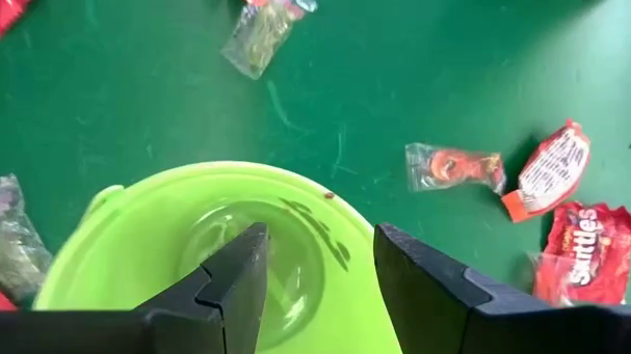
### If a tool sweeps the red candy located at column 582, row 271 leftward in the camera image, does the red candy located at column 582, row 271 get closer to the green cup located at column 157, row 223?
yes

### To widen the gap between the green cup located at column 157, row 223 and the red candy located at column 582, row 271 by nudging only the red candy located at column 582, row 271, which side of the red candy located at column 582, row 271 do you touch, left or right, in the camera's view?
left

